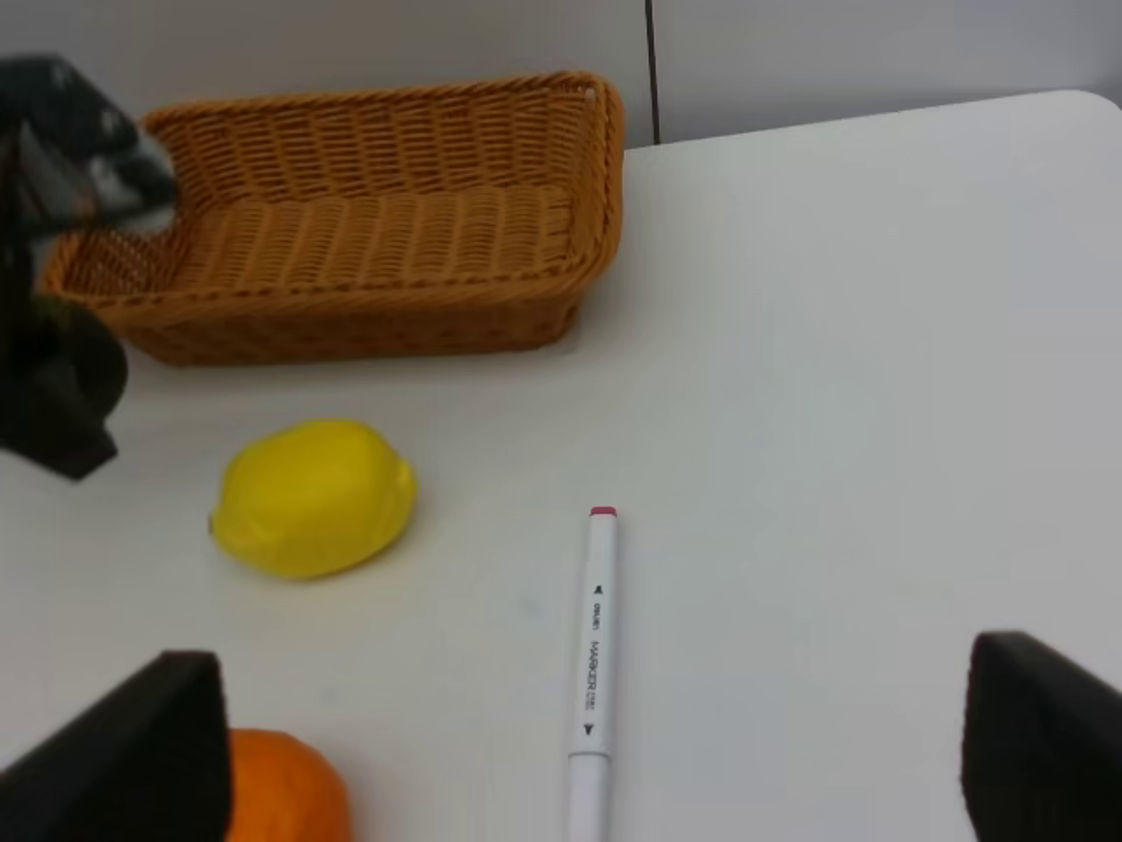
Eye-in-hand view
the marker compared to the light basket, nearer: the marker
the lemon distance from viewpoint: 17.1 inches
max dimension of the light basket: 12.0 inches
